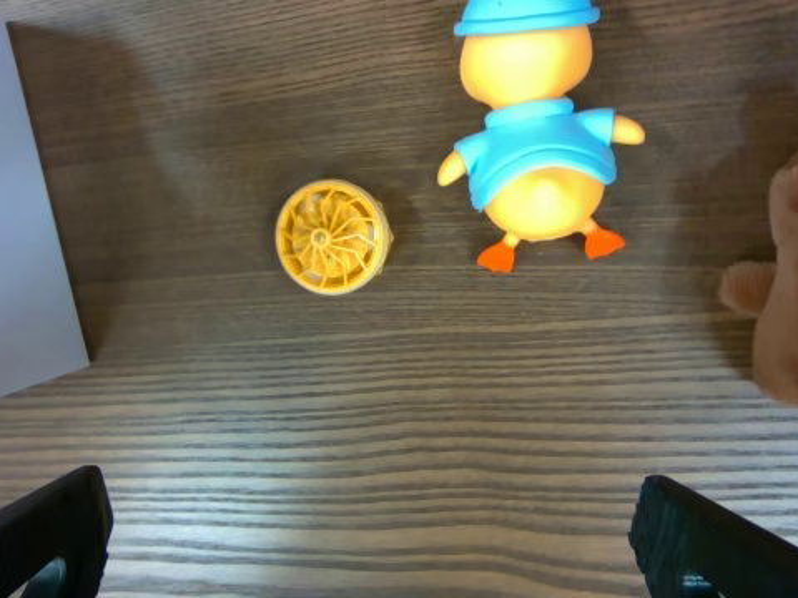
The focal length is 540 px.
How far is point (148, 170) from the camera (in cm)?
27.9
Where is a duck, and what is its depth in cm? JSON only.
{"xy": [539, 166], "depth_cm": 19.6}
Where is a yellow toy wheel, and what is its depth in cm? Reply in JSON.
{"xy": [331, 233], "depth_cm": 24.0}
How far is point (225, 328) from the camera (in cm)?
28.2
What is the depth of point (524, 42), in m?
0.20
